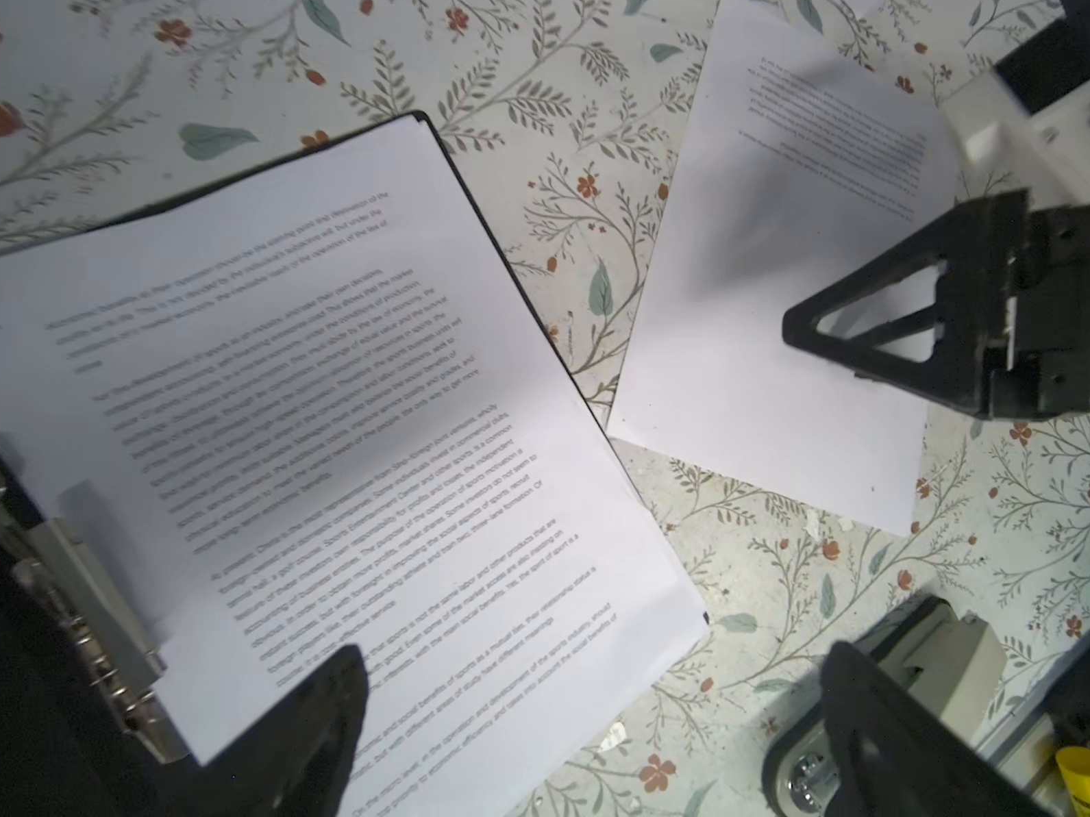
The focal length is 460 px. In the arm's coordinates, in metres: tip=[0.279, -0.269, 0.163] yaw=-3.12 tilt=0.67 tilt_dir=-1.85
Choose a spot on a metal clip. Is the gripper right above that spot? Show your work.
Metal clip: pixel (60, 572)
Spot straight below the gripper: (522, 564)
Gap right in the picture ≈ -0.173 m
Gap up in the picture ≈ 0.007 m
Picture right, in the arm's axes = (cos(yaw), sin(yaw)) = (cos(-3.12), sin(-3.12)) = (-1.000, -0.022)
Picture up, in the arm's axes = (-sin(yaw), cos(yaw)) = (0.022, -1.000)
Move = gap right × picture right + gap up × picture up = -0.173 × (-1.000, -0.022) + 0.007 × (0.022, -1.000) = (0.173, -0.003) m
Goal = tip + move = (0.279, -0.269) + (0.173, -0.003) = (0.452, -0.272) m
Distance to move = √(0.173² + (-0.003)²) = 0.173 m
Lined up (within 0.02 m)? 0.173 ≥ 0.02, so no
